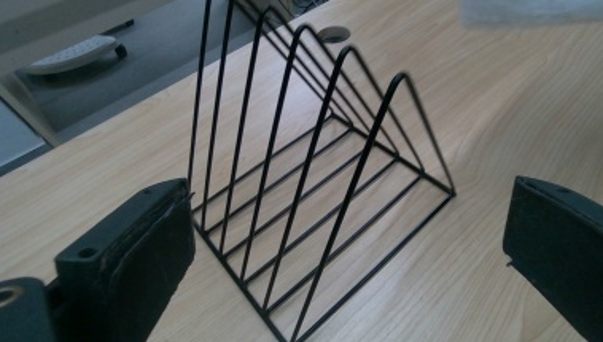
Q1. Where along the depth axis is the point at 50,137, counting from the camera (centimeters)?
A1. 127 cm

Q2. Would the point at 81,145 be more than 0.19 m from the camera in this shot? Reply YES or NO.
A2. YES

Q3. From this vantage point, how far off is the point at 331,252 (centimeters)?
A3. 29 cm

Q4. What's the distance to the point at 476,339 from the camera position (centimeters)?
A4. 23 cm

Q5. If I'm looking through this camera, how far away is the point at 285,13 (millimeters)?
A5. 1688 mm

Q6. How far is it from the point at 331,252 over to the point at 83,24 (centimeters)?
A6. 129 cm

